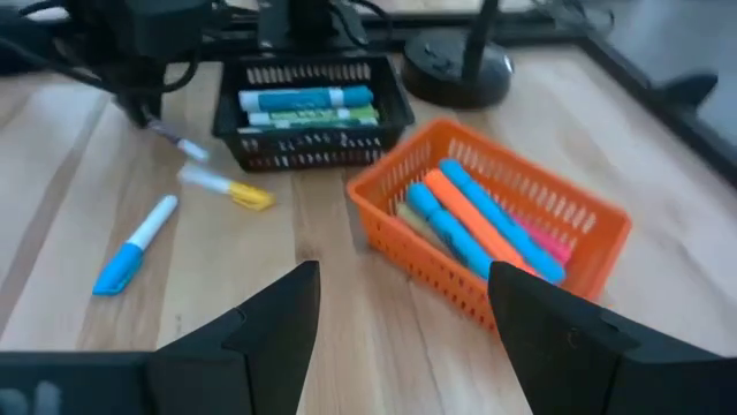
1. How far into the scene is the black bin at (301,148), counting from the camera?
The distance between the lens and the black bin at (301,148) is 30.3 centimeters.
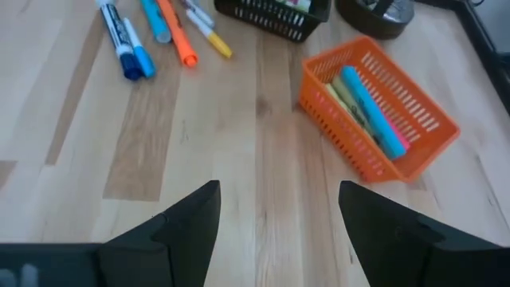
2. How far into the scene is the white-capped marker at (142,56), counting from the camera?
The distance between the lens and the white-capped marker at (142,56) is 27.4 centimeters.
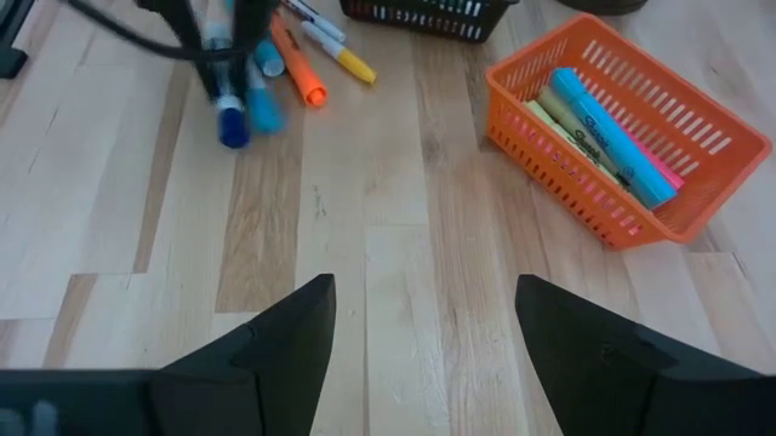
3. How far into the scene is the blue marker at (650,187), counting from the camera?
The distance between the lens and the blue marker at (650,187) is 25.1 centimeters.
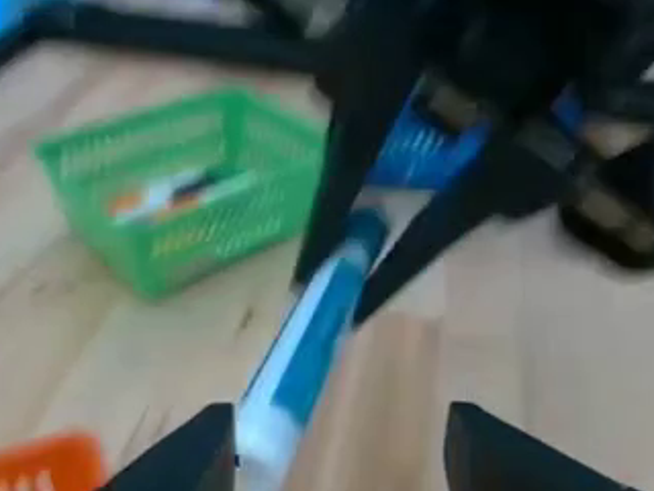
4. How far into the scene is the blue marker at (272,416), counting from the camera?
The distance between the lens and the blue marker at (272,416) is 15.4 centimeters.
